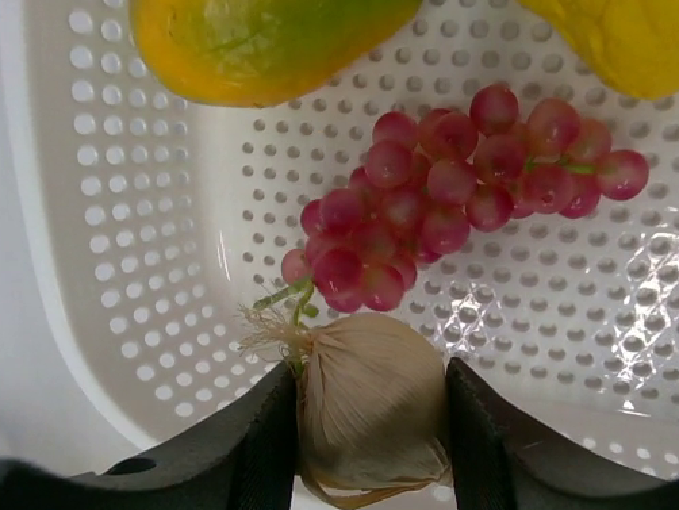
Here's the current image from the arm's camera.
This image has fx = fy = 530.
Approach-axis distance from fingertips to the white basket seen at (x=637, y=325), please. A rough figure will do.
59mm

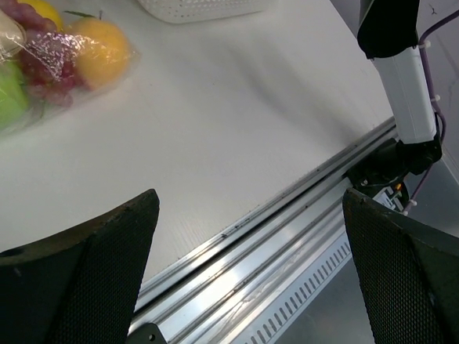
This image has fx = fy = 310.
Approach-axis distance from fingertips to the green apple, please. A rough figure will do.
155mm

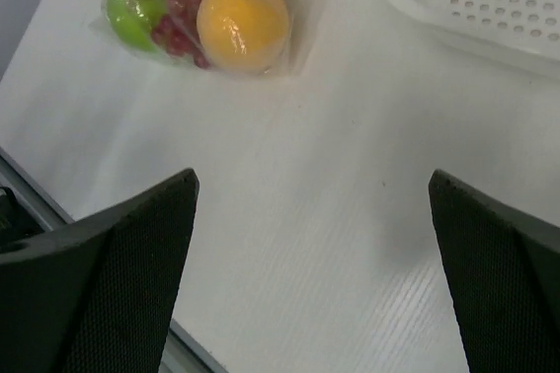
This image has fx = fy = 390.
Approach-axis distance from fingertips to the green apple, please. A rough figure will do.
248mm

